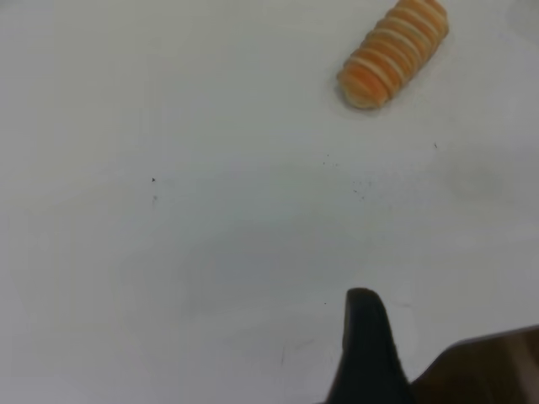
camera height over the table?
422 millimeters

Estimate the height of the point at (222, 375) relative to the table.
0 millimeters

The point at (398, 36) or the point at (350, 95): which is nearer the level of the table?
the point at (350, 95)

